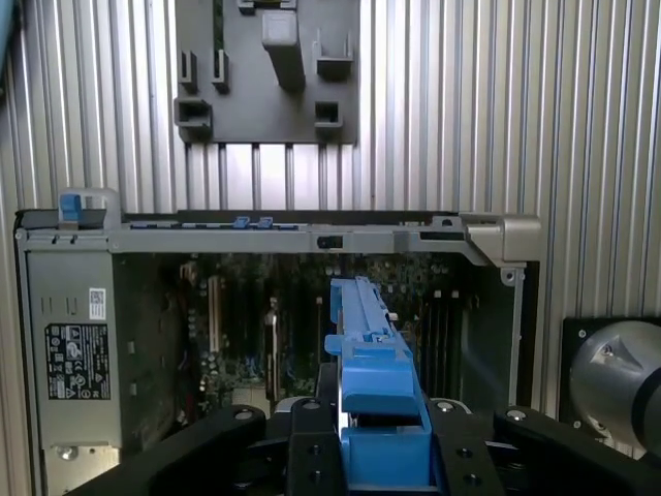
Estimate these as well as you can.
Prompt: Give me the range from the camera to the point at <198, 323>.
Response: About 475 millimeters

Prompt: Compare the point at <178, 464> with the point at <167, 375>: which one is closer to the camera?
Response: The point at <178, 464>

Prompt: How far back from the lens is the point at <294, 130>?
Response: About 472 millimeters

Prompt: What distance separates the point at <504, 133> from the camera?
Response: About 483 millimeters

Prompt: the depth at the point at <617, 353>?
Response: About 474 millimeters

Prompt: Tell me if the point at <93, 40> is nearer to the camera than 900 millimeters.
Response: Yes

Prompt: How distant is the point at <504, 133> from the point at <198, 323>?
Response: About 424 millimeters

